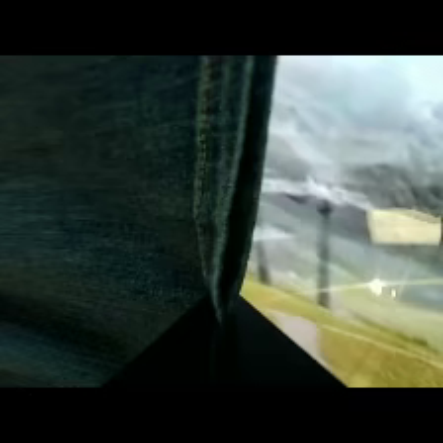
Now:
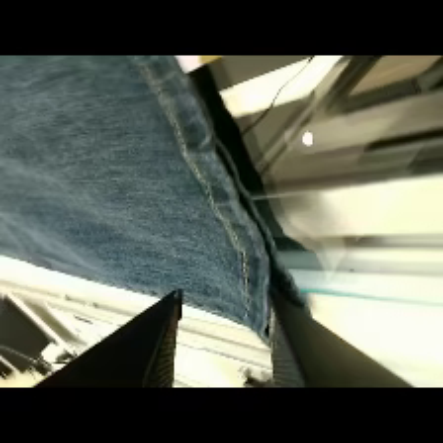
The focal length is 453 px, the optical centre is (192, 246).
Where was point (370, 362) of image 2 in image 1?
on the gripper
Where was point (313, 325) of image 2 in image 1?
on the gripper
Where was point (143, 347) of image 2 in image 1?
on the gripper
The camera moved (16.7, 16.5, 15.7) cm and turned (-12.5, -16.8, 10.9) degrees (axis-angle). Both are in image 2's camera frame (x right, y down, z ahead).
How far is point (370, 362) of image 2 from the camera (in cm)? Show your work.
In image 1: it moves with the camera, so can't triangulate
Depth ≈ 11.6 cm
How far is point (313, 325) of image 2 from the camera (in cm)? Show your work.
In image 1: it moves with the camera, so can't triangulate
Depth ≈ 14.0 cm
